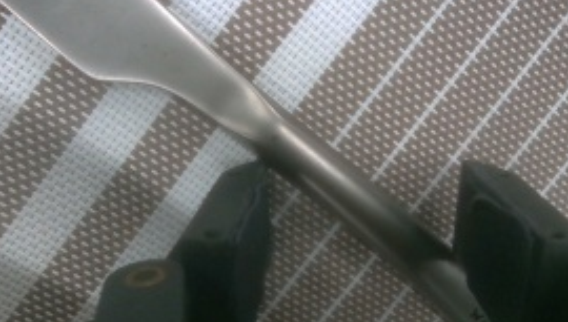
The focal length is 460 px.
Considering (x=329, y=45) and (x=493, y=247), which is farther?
(x=329, y=45)

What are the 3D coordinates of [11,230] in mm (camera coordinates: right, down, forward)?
(-62, 16, 109)

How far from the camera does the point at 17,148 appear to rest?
10.6 cm

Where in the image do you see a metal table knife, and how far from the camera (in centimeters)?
[139, 47], 10.2 centimeters

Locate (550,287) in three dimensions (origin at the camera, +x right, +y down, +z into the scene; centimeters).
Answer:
(4.1, 1.9, 6.6)

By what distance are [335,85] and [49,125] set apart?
6.5 centimetres

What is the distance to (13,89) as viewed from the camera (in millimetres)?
103

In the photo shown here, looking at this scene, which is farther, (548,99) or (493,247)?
(548,99)

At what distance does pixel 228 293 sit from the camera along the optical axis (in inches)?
2.71

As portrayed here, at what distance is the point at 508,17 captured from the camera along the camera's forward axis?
108mm

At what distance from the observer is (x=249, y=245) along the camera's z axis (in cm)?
7.6

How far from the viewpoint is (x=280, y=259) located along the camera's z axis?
116mm

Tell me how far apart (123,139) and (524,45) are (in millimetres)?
100

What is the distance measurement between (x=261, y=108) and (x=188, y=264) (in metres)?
0.05

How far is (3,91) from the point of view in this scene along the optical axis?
0.10 m

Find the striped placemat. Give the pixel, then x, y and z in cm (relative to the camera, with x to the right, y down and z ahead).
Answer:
[560,38], at (7.0, -3.1, 11.0)

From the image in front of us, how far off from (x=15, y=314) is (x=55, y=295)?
0.01m

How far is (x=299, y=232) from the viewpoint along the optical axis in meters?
0.12
